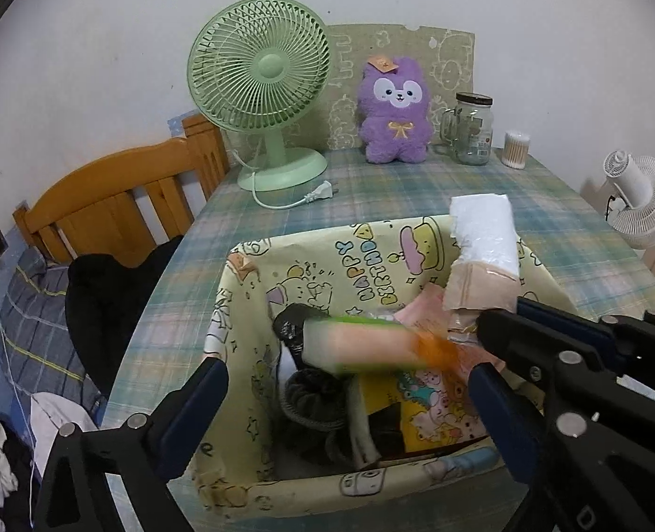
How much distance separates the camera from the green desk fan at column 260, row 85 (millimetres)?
330 mm
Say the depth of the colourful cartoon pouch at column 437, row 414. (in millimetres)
127 mm
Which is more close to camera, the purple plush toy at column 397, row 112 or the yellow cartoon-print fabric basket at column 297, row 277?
The yellow cartoon-print fabric basket
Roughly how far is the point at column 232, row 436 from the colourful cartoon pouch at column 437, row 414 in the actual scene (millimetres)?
101 mm
